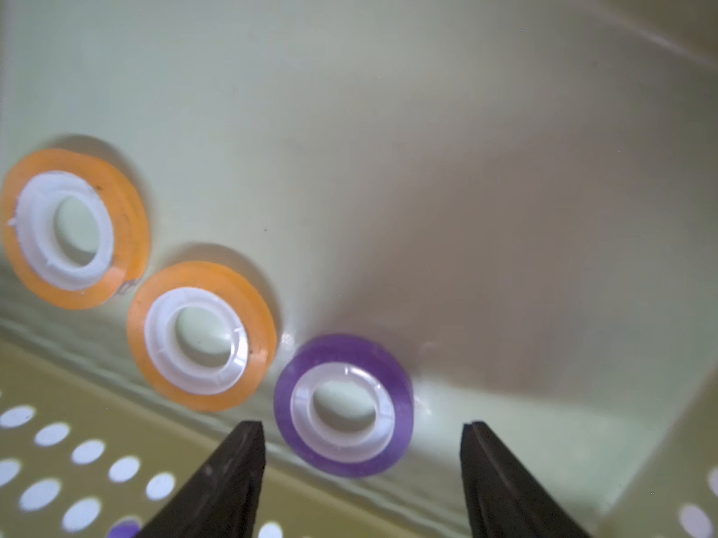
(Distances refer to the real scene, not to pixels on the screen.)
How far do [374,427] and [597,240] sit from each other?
0.333ft

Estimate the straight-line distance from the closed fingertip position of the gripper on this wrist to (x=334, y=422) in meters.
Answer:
0.03

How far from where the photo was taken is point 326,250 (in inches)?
4.34

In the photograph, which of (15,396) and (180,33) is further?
(15,396)

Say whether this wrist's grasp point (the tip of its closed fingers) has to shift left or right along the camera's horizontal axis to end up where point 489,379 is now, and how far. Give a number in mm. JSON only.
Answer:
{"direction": "right", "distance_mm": 46}

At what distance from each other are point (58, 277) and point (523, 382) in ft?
0.59

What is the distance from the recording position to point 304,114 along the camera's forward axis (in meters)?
0.10

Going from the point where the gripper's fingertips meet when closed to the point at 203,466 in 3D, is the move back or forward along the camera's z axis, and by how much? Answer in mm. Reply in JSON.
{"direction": "back", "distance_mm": 20}

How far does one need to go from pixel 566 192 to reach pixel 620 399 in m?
0.07

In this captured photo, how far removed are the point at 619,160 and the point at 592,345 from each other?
0.06 metres

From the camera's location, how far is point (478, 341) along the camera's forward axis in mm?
110

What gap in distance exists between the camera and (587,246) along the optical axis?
0.325ft

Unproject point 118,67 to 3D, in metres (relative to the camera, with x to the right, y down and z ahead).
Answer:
(-0.081, -0.064, 0.105)

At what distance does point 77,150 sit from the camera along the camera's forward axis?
11.3 centimetres

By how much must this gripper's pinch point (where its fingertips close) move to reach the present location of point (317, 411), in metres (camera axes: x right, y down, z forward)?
(-0.021, 0.003, 0.028)

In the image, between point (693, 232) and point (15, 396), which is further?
point (15, 396)

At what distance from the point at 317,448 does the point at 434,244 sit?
87mm

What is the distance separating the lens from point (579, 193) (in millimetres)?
96

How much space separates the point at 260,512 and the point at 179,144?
0.433ft

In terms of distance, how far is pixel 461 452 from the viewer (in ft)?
0.32

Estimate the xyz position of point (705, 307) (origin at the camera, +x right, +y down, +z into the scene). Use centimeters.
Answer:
(11.7, 1.2, 9.7)

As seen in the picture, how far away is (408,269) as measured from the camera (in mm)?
108

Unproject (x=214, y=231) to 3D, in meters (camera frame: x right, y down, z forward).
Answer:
(-0.053, -0.013, 0.114)

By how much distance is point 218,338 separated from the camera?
122 mm
